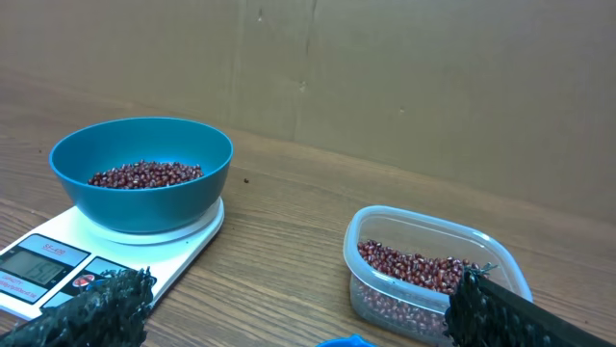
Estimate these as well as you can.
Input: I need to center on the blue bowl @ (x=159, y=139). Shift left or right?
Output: Left.
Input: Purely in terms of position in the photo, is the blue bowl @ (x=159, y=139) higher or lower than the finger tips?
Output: Higher.
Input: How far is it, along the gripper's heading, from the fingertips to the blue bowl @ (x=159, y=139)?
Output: 29.9 cm.
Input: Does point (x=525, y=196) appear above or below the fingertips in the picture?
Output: Above.
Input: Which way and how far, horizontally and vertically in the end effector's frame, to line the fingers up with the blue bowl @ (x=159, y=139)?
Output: 18.6 cm to the left / 5.4 cm down.
